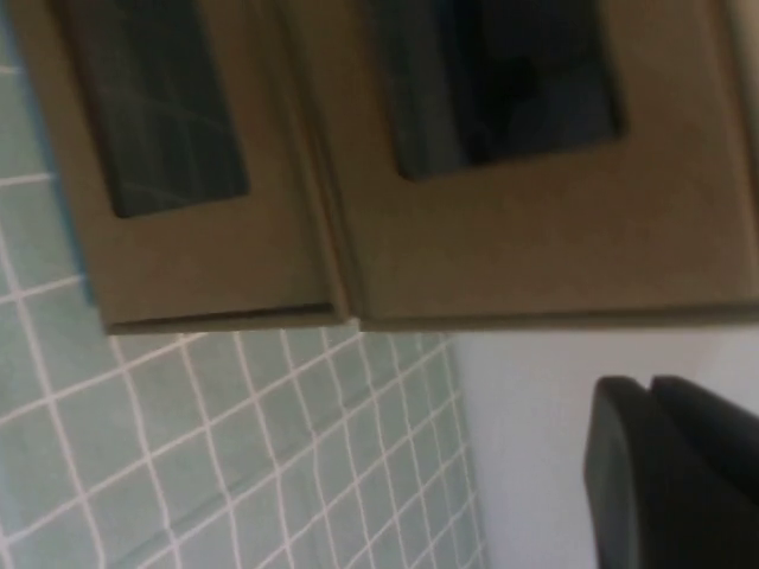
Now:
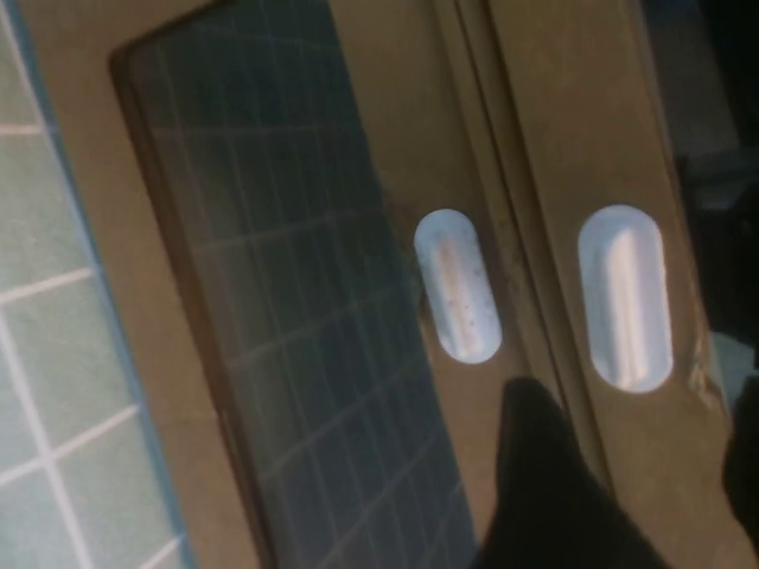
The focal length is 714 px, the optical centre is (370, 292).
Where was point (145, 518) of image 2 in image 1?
[29, 158]
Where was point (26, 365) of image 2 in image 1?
out of view
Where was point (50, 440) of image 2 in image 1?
out of view
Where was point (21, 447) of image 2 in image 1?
out of view
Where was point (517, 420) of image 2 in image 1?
on the gripper
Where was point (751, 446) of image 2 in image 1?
on the gripper
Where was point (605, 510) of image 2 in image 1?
on the gripper
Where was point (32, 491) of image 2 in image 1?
out of view
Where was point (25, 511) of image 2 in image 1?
out of view
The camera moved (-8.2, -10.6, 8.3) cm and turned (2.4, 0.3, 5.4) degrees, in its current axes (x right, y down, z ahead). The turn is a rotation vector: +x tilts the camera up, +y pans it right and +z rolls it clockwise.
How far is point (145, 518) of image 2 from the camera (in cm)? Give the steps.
Match in image 1: (29, 158)
Lens distortion: small
Corrected for the turn = (29, 158) rotated by (-2.4, -0.3, -5.4) degrees = (17, 221)
Shift in y = 221 - 518 = -297 px
Pixels from centre = 221 - 292 = -71 px
Depth = (focal length * move down - pixels from centre * move ahead) / shift = (714 * (-10.6) - (-71) * 8.3) / (-297) = (-7568.4 - (-589.3)) / (-297) = -6979.1 / (-297) = 23.5 cm
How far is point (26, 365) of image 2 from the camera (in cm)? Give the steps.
Match in image 1: out of view, so can't triangulate
Depth ≈ 21.5 cm
